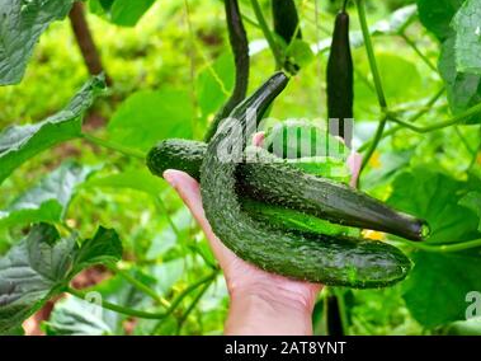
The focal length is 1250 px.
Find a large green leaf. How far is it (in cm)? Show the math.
Pixel: (447, 228)
Edges: (433, 169), (451, 320)
Span in the image = √((451 − 433)² + (320 − 169)²) = 152 px
Physical span ≈ 17.0 cm
Distance = focal length × physical span ÷ span in the image = 1250 × 17.0 ÷ 152 = 139.8 cm
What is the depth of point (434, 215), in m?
1.393
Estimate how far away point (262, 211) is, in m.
1.082
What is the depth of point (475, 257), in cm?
136.1
